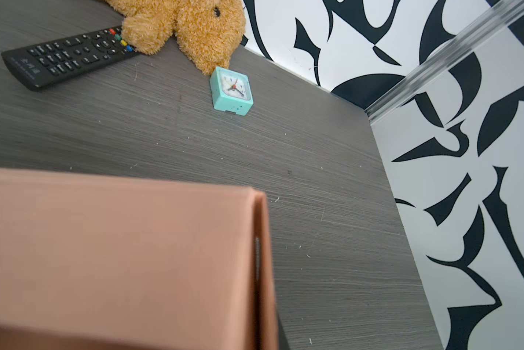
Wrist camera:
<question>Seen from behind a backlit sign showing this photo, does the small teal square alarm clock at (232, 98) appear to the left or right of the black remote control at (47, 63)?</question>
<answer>left</answer>
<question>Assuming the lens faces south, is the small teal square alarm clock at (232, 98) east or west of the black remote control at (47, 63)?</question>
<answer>west</answer>
